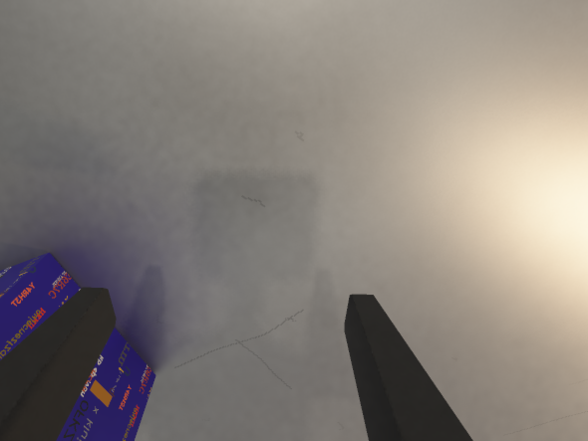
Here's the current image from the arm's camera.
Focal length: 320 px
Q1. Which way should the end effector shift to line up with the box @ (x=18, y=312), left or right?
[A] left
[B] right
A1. A

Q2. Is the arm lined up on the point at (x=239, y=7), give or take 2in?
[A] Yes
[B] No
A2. B

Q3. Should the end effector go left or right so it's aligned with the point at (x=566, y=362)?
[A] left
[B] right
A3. B

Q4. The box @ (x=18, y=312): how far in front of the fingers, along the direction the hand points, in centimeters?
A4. 1.6cm

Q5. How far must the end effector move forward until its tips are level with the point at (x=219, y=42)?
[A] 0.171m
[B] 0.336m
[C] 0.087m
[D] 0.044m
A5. D

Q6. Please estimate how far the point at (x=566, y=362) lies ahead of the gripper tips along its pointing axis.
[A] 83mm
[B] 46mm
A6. B

